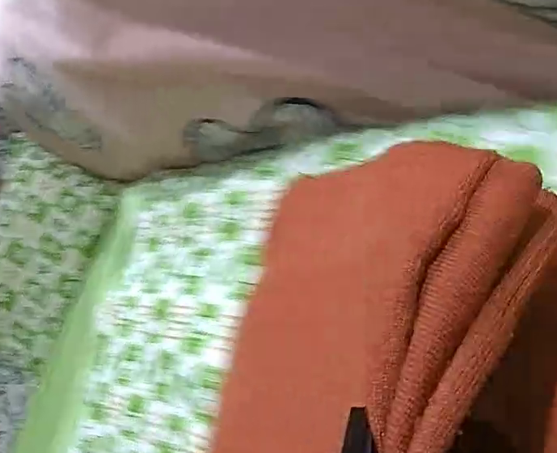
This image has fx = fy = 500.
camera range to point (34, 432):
589 mm.
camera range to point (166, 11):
292 mm.
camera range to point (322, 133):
344 mm.
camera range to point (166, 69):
342 mm.
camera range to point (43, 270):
686 mm.
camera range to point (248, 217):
388 mm.
